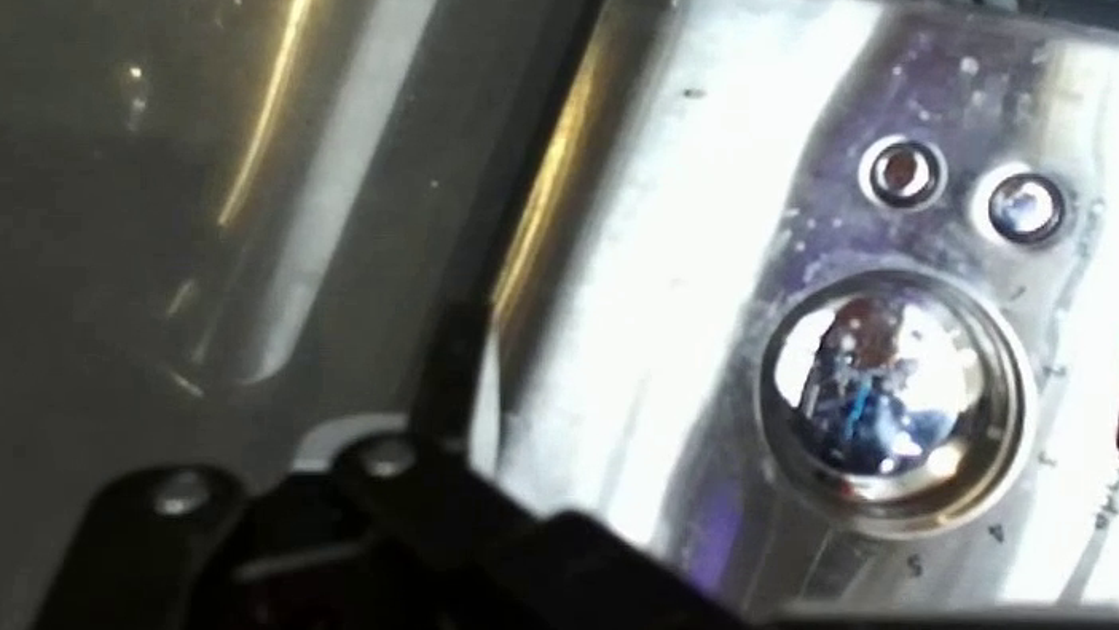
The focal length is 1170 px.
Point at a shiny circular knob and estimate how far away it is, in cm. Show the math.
Pixel: (893, 381)
Edges: (768, 359), (1020, 428)
Span in pixels = sqrt((1020 - 768)**2 + (428 - 359)**2) = 261 px
Physical span ~ 3.9 cm
Depth = focal length * physical span / span in pixels = 1170 * 3.9 / 261 = 17.5 cm
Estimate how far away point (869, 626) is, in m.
0.10
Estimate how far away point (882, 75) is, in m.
0.20
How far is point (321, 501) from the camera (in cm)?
11.5
